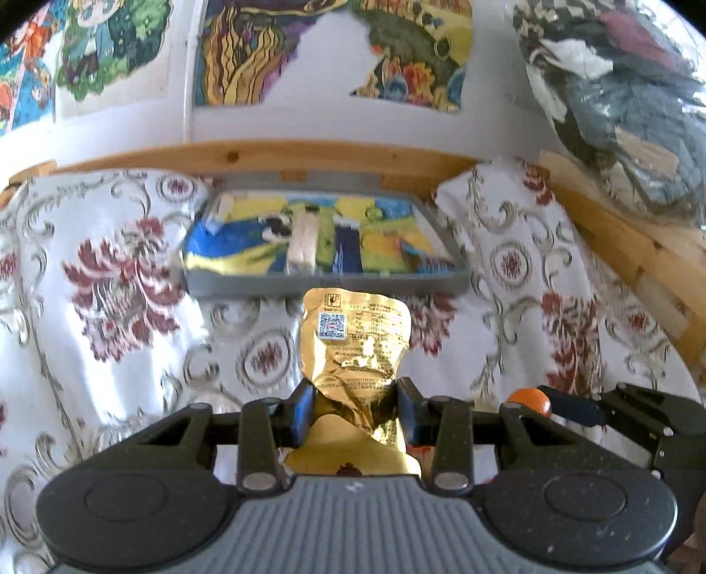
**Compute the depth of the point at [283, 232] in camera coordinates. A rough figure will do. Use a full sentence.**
The z-distance from the camera to the point at [283, 232] is 47 centimetres.

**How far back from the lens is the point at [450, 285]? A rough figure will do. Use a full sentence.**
In this image, the depth of the point at [450, 285] is roughly 40 centimetres.

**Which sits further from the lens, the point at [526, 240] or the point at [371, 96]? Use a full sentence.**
In terms of distance to the camera, between the point at [371, 96] and the point at [526, 240] the larger belongs to the point at [371, 96].

